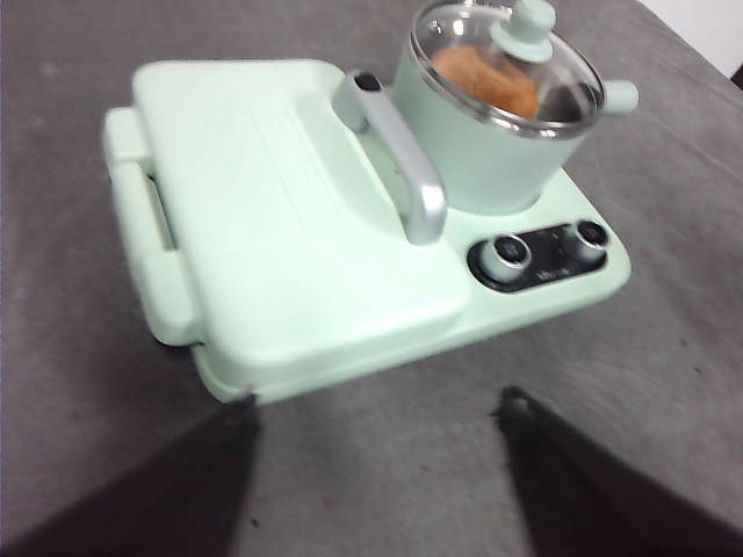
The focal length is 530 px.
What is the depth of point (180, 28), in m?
0.551
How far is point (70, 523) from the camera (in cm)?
7.3
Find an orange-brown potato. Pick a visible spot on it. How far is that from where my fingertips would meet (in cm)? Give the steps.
Where the fingertips would meet: at (384, 405), depth ≈ 12.3 cm
Orange-brown potato: at (488, 76), depth ≈ 39.4 cm
Ahead = object depth − fingertip depth = 39.4 − 12.3 = 27.1 cm
Right of the fingertips ≈ 7.9 cm
Down from the fingertips ≈ -18.1 cm
Distance = √(ahead² + right² + down²) = √(27.1² + 7.9² + (-18.1)²) = 33.5 cm
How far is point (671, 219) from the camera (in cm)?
59.0
